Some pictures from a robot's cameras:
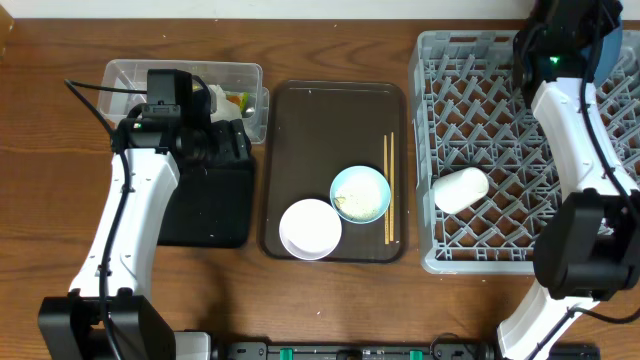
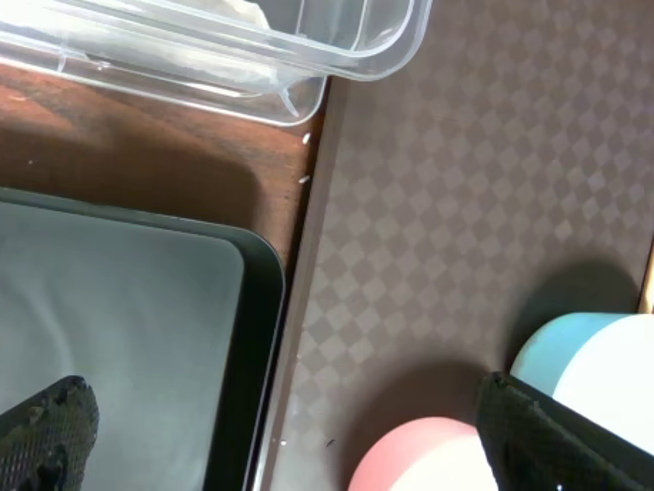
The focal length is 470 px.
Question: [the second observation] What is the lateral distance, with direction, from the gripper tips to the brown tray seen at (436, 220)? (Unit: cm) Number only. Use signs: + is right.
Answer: 8.9

